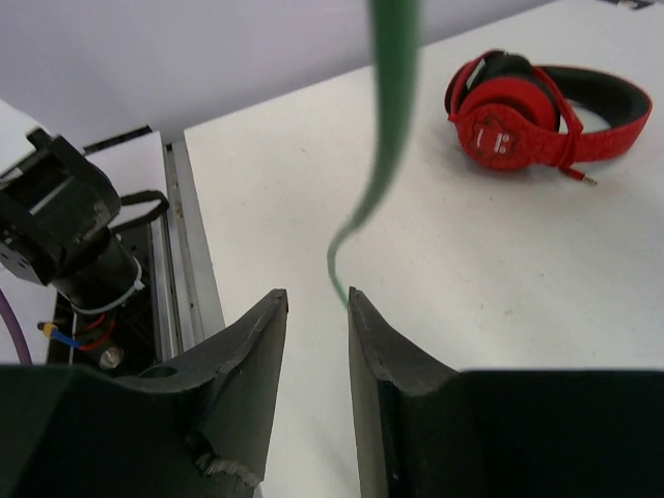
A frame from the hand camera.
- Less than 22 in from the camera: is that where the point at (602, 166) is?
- yes
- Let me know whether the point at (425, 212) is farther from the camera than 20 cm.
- yes
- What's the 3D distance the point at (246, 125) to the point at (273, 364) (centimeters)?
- 49.4 cm
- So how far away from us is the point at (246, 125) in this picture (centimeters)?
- 55.6 cm
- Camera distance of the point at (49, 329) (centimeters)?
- 32.9 cm
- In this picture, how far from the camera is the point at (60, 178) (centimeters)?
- 27.2 cm
